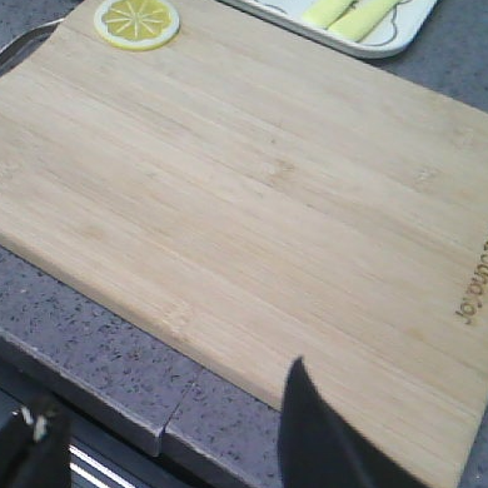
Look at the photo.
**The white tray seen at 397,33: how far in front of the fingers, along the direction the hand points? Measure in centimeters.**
38.1 cm along the approach axis.

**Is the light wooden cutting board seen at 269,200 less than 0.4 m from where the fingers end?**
Yep.

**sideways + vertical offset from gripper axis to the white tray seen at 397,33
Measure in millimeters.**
Go 165 mm to the right and 73 mm up.

